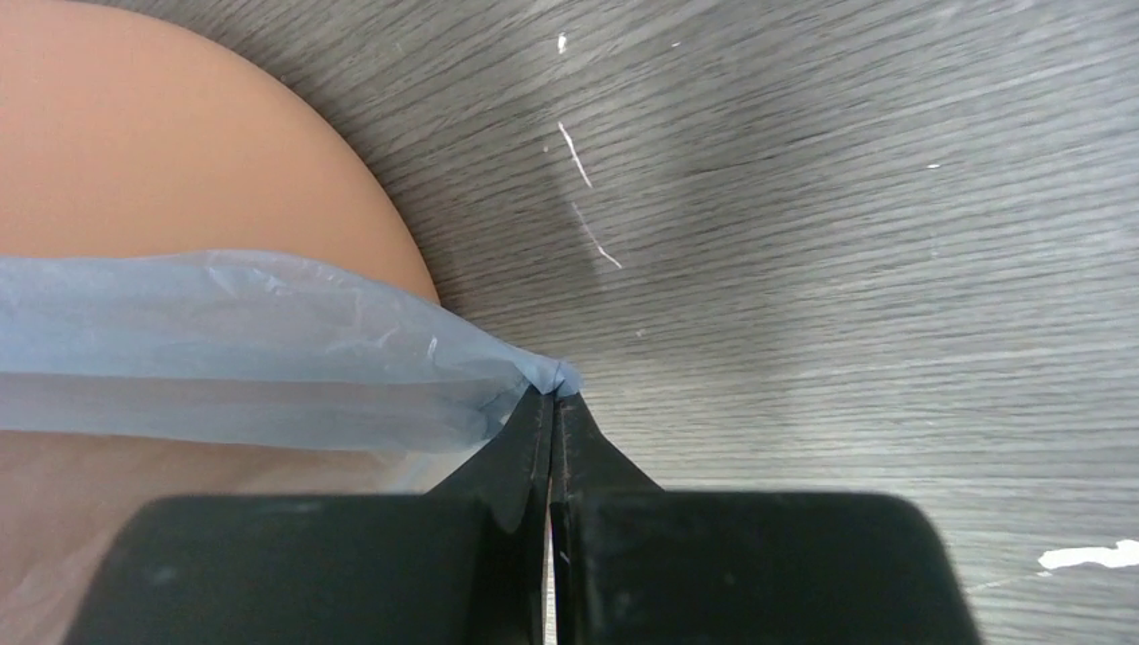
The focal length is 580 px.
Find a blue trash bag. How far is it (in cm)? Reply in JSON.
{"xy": [254, 348], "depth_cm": 14.0}
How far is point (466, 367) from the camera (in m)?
0.147
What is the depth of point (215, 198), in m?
0.138
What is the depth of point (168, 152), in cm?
13.4
